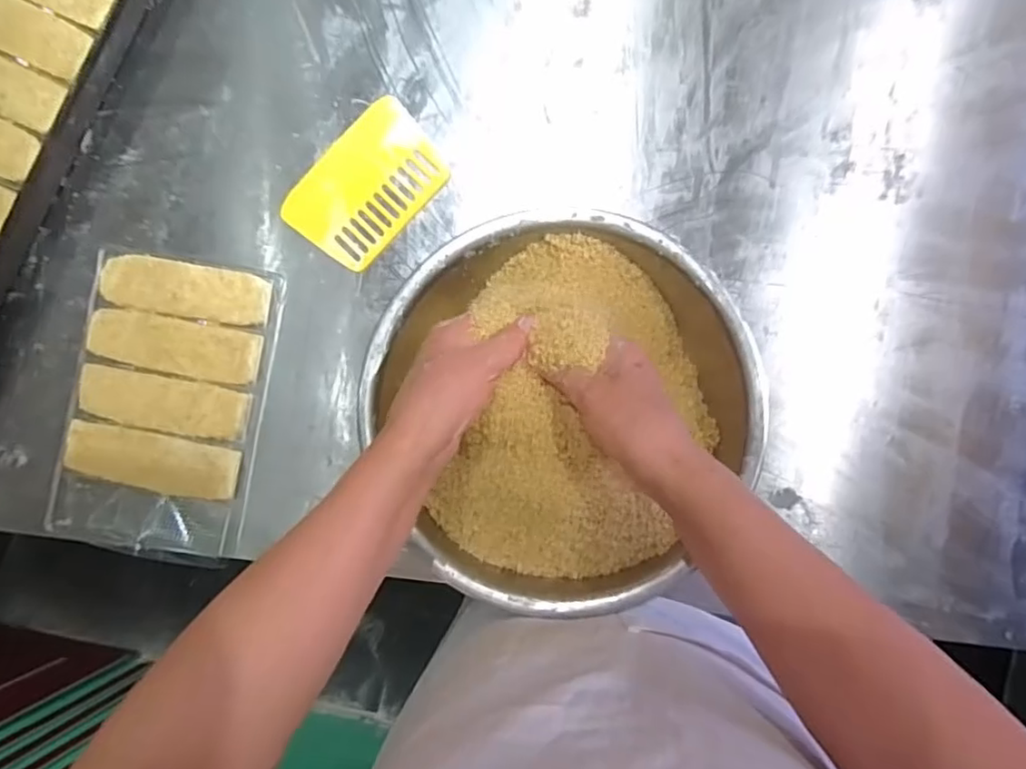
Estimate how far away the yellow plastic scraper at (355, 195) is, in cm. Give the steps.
Edges: (421, 127), (312, 243)
Physical size ≈ 16.3 cm
Size in the image = sqrt((421 - 312)^2 + (243 - 127)^2) = 159 px
Focal length ≈ 620 px
Distance from the camera = focal length * physical size / size in the image = 620 * 16.3 / 159 = 63.6 cm
